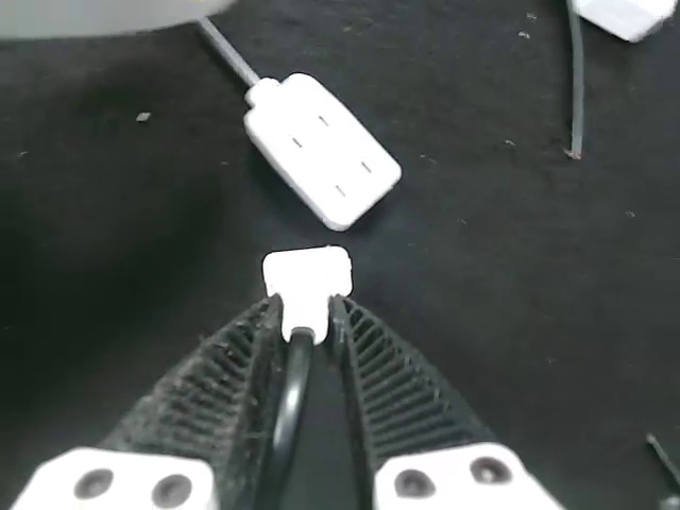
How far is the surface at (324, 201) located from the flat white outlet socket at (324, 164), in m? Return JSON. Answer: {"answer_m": 0.013}
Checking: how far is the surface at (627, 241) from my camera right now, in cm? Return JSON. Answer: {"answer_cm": 19.6}
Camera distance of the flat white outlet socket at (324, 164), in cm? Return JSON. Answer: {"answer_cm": 16.1}
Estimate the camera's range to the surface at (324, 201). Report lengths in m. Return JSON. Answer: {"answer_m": 0.160}
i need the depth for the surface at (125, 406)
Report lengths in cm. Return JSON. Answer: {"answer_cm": 16.6}
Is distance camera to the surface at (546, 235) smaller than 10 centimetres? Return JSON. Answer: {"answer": false}
